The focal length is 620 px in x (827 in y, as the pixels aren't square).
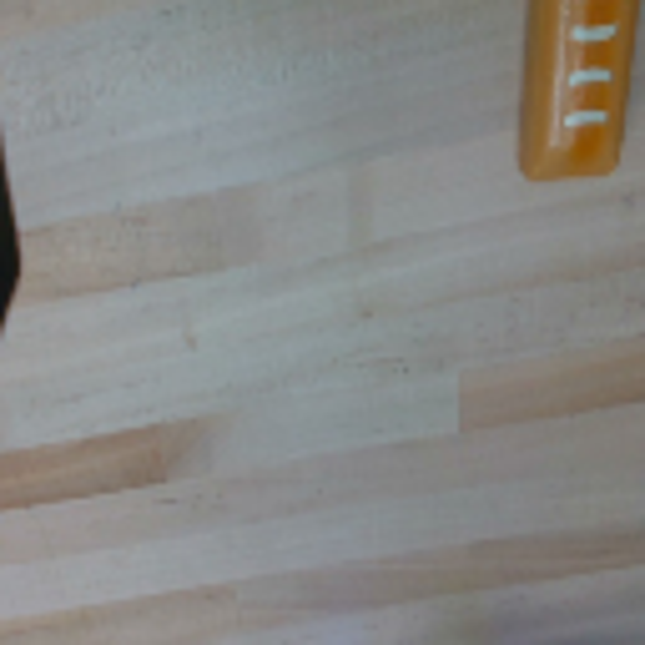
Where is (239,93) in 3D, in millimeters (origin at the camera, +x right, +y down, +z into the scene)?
(-43, -88, 321)

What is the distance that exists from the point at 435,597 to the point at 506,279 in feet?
0.65

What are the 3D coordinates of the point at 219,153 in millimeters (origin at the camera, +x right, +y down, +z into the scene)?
(-56, -67, 332)

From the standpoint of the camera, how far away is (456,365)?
1.266ft

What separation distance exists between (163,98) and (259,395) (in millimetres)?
146

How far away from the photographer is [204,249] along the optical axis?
35.4 cm

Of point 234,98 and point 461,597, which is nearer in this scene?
point 234,98

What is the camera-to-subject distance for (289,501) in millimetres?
426

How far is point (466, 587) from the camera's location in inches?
18.05

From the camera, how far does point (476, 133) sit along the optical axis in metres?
0.33

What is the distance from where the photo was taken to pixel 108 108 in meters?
0.32

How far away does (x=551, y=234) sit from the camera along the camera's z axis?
354 millimetres

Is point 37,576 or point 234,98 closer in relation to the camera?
point 234,98

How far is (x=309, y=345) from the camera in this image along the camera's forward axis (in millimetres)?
379

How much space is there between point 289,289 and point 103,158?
114 mm

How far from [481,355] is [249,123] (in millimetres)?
174

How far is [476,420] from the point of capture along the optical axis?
40.2 centimetres

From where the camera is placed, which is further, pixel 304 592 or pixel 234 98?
pixel 304 592

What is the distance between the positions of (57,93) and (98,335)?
109mm

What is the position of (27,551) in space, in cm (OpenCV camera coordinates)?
(-20.7, 12.1, 44.1)

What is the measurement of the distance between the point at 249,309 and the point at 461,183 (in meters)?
0.13
